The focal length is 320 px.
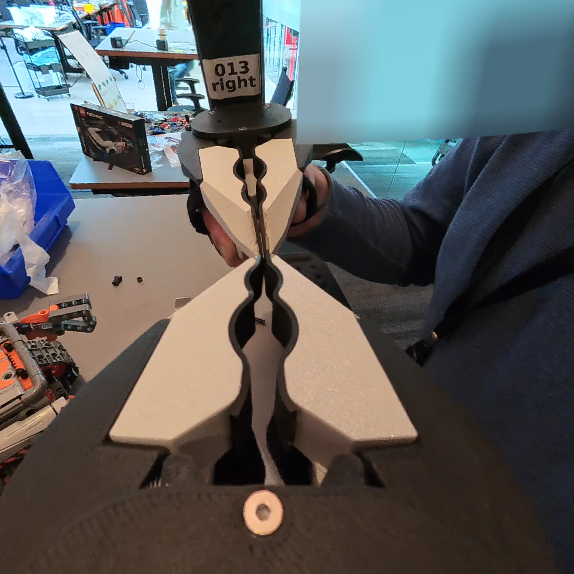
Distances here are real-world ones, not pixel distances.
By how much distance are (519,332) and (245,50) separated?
27.1 cm

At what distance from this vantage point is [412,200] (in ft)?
1.401

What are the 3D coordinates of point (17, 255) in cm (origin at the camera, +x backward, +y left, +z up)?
(-37.8, 33.9, 3.9)

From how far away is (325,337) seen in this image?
89 millimetres

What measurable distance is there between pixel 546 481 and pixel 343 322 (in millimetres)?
219

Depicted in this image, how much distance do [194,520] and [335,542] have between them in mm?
21

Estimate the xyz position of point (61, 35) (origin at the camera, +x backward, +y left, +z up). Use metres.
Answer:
(-1.562, 1.152, 1.278)

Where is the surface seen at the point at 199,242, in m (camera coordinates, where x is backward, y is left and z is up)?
(-0.528, 0.149, 0.074)

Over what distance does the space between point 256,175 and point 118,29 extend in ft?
11.539

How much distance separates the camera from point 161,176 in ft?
5.339

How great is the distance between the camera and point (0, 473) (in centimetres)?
19.5

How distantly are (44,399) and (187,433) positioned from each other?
0.209 metres

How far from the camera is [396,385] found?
3.01 inches

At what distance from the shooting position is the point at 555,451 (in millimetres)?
208

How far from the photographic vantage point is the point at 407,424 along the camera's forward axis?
0.067 m

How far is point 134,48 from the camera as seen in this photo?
2168 millimetres

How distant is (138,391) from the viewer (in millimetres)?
70

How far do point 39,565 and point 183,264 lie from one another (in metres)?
0.464
